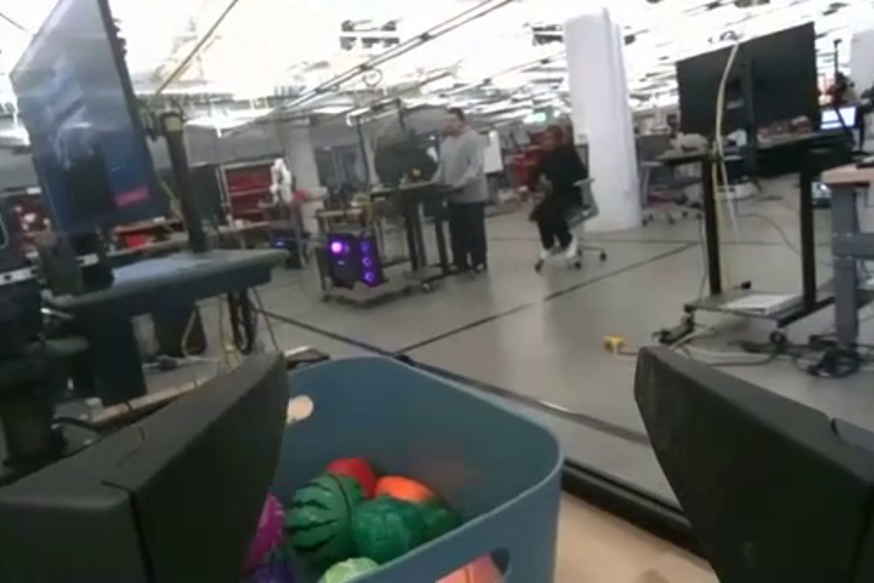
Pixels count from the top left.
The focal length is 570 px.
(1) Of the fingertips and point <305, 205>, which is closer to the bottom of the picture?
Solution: The fingertips.
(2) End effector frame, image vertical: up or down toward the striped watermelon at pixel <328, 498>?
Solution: Down.
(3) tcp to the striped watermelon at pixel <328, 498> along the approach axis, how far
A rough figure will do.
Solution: 220 millimeters.
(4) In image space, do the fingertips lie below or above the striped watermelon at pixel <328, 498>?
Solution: Above.
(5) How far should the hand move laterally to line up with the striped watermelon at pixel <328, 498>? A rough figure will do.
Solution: 69 millimeters to the left.
